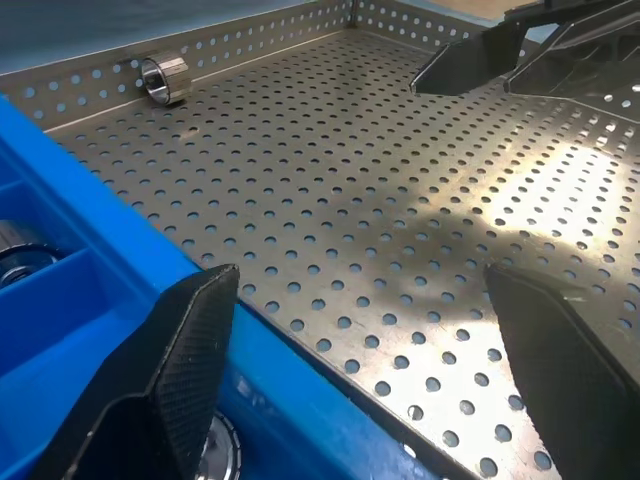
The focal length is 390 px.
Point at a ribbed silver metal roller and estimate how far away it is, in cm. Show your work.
Location: (165, 70)
Edges: (159, 53), (173, 102)
Span in the image = sqrt((173 - 159)^2 + (102 - 53)^2) = 51 px
Actual span: about 3.7 cm
Depth = focal length * actual span / span in the image = 390 * 3.7 / 51 = 28.3 cm
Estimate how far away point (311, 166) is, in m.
0.27
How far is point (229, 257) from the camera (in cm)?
20.1
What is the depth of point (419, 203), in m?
0.24
